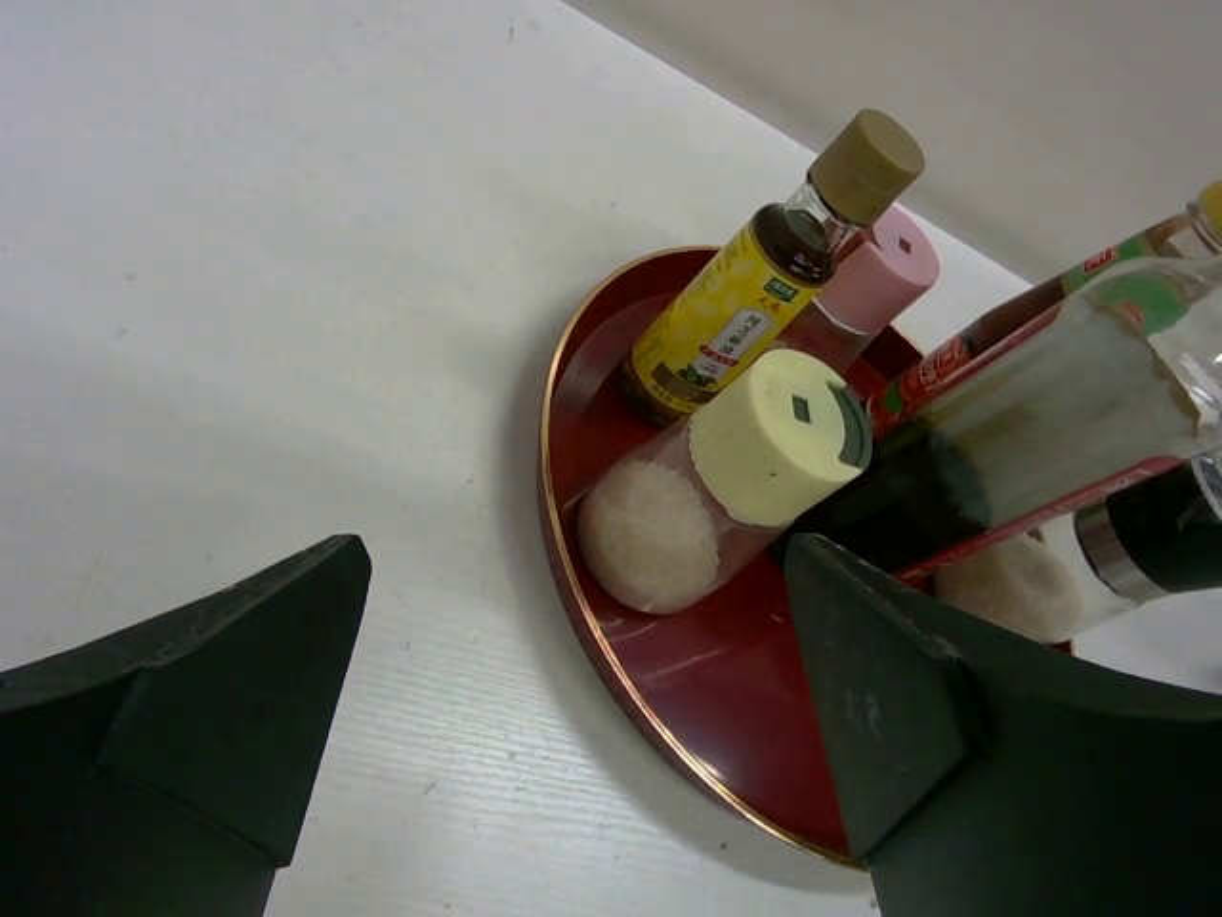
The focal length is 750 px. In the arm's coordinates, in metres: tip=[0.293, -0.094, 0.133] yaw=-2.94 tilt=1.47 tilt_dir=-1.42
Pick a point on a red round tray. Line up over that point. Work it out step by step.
Red round tray: pixel (707, 679)
Going straight down, the gripper lands at: (404, 702)
Offset right in the image ≈ 0.115 m
Offset up in the image ≈ 0.023 m
Image right, in the arm's axes = (cos(yaw), sin(yaw)) = (cos(-2.94), sin(-2.94)) = (-0.980, -0.200)
Image up, in the arm's axes = (-sin(yaw), cos(yaw)) = (0.200, -0.980)
Move = offset right · image right + offset up · image up = 0.115 · (-0.980, -0.200) + 0.023 · (0.200, -0.980) = (-0.108, -0.046) m
New position = tip + move = (0.293, -0.094) + (-0.108, -0.046) = (0.185, -0.140) m
Length of the move = √((-0.108)² + (-0.046)²) = 0.117 m
Already lined up (within 0.02 m)? 0.117 ≥ 0.02, so no
